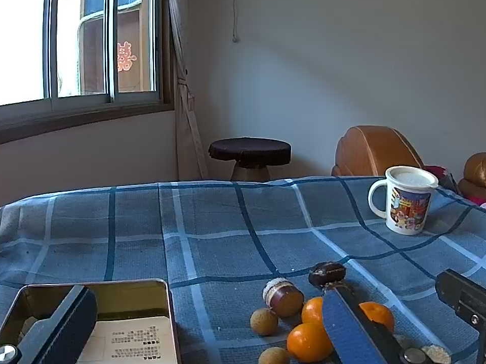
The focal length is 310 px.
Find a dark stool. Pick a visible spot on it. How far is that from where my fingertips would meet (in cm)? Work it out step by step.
Where the fingertips would meet: at (206, 284), depth ≈ 13.1 cm
Dark stool: at (250, 154), depth ≈ 218.5 cm
Ahead = object depth - fingertip depth = 218.5 - 13.1 = 205.4 cm
Right of the fingertips ≈ 31.0 cm
Down from the fingertips ≈ -37.9 cm
Distance = sqrt(ahead^2 + right^2 + down^2) = sqrt(205.4^2 + 31.0^2 + (-37.9)^2) = 211.2 cm
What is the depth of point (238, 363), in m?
0.238
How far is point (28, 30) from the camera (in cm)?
115.5
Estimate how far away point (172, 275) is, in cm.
37.2
